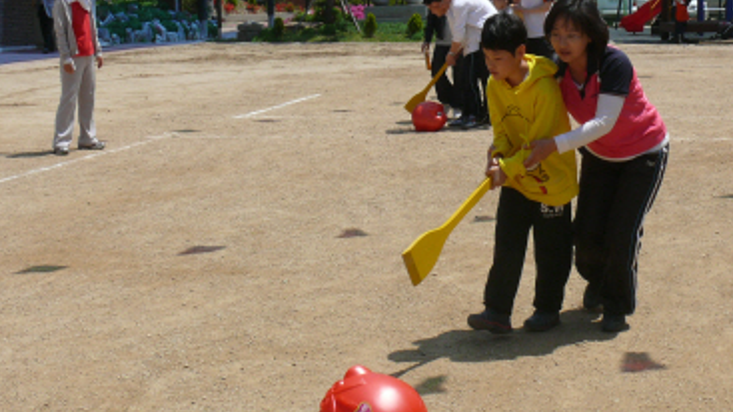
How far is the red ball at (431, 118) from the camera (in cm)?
1203.9
